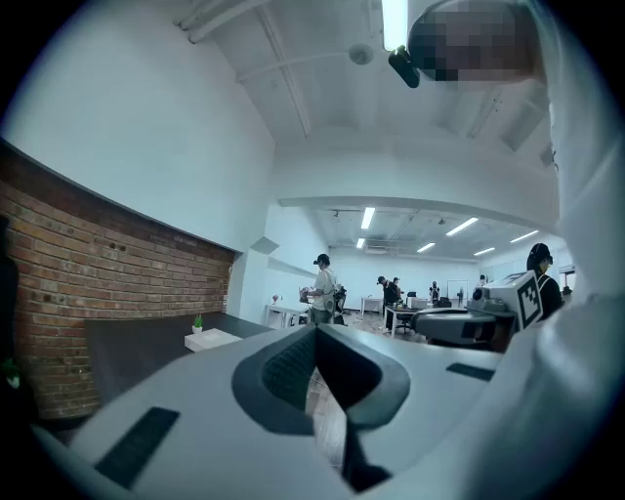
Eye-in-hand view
* **distance camera to the folder at (212,340):** 0.64 m
* **distance camera to pixel (447,237):** 4.01 m
* **distance camera to pixel (303,179):** 1.71 m
